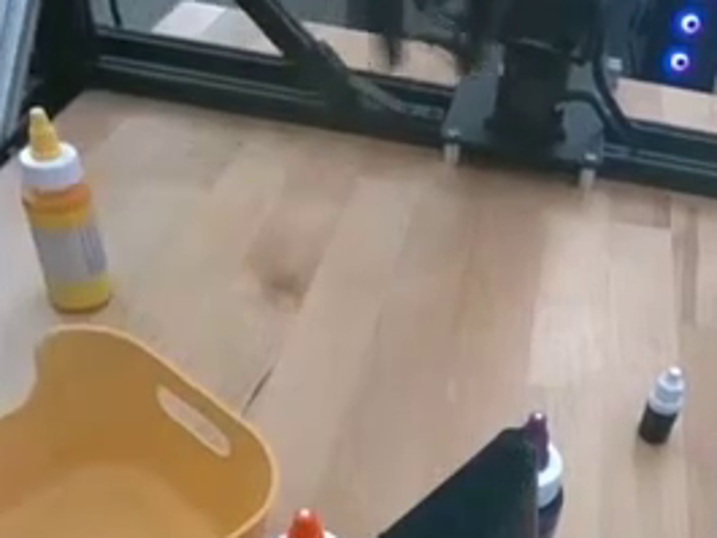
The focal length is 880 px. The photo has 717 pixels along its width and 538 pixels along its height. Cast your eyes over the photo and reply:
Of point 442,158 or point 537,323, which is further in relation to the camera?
point 442,158

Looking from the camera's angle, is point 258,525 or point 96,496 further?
point 96,496

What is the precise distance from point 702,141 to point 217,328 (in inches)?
16.74

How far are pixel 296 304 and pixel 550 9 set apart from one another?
26.7cm

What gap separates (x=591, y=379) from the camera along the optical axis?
505mm

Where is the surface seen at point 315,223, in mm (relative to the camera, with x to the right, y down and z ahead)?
(-26, -31, 627)

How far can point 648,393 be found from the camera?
0.50 metres

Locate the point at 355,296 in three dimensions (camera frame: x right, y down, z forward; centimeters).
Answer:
(0.1, 1.7, 56.4)

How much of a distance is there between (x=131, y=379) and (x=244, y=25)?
52.4 centimetres

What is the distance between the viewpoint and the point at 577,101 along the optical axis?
67.7cm

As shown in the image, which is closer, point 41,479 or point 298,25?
point 41,479

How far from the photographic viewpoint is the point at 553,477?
1.118 ft

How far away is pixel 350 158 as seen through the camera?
69.6 centimetres

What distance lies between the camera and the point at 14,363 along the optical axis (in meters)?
0.51

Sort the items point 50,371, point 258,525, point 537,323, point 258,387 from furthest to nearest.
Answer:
point 537,323 → point 258,387 → point 50,371 → point 258,525

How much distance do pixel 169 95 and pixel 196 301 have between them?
0.26 meters

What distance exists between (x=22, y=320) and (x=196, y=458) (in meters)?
0.18

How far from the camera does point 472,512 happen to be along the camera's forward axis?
3.11 inches

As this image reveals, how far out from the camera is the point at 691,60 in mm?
2651

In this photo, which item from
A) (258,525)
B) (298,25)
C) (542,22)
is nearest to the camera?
(258,525)

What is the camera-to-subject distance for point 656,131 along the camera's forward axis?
0.71 meters

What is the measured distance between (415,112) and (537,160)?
0.11 metres

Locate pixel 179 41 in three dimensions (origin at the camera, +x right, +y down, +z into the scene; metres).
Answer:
(-0.140, -0.185, 0.786)
